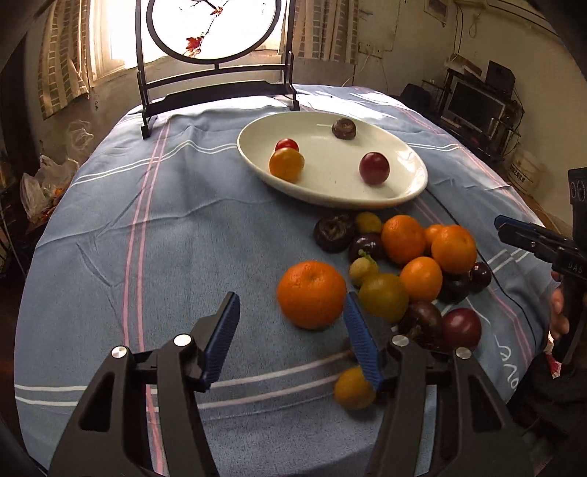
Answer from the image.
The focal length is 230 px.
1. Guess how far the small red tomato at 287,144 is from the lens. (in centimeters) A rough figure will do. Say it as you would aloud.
twenty-six centimetres
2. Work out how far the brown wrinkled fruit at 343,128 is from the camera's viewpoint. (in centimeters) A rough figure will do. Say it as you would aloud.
thirty-three centimetres
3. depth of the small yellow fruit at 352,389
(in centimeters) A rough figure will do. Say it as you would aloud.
ten centimetres
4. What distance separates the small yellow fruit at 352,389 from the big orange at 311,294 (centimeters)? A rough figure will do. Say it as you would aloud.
six centimetres
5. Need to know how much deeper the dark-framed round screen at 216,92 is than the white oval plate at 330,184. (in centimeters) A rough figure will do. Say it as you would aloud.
sixteen centimetres
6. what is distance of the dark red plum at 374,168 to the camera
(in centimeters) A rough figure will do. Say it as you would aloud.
twenty-four centimetres
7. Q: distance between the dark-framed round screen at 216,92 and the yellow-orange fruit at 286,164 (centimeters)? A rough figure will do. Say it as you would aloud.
thirty-six centimetres
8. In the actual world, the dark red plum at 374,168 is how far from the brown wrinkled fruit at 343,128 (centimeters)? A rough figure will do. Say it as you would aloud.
fourteen centimetres
